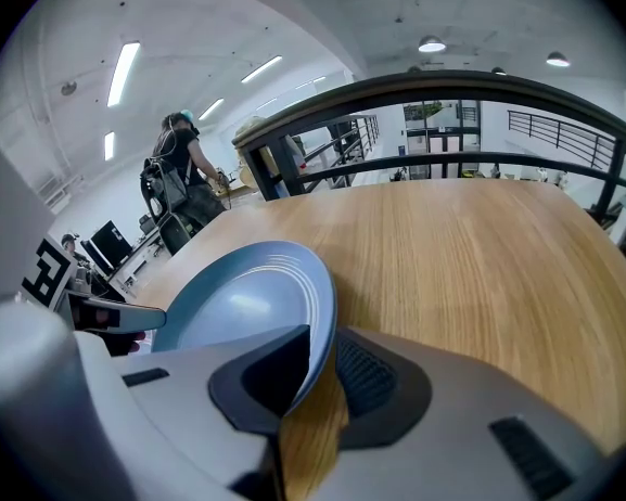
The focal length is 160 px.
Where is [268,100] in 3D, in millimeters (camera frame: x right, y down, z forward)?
(-1336, -4276, 3602)

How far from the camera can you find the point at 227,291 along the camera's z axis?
0.217 metres

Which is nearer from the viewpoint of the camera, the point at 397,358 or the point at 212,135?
the point at 397,358

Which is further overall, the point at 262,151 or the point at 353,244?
the point at 262,151

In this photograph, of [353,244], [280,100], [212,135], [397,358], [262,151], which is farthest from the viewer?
[212,135]

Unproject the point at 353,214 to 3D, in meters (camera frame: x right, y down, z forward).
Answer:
(0.078, -0.071, 0.307)

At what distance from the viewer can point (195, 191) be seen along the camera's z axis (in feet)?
2.956

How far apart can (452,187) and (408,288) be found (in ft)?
0.924

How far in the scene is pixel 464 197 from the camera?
227 millimetres

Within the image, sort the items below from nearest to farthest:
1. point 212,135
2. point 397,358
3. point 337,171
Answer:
1. point 397,358
2. point 337,171
3. point 212,135

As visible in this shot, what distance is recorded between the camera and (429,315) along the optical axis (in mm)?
129

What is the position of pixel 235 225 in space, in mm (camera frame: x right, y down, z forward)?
(-248, -81, 498)

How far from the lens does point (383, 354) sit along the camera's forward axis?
6.3 centimetres

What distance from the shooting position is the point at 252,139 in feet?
1.656

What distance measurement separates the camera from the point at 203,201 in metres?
0.943

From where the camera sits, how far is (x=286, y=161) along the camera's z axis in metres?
0.549

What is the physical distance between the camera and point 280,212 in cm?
44.0

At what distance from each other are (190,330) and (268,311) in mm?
122

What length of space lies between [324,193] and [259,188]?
383mm

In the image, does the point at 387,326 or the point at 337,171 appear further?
the point at 337,171

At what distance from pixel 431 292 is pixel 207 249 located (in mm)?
520

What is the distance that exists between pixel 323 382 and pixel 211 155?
6.747 meters

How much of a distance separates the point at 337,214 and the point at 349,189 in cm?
12.6
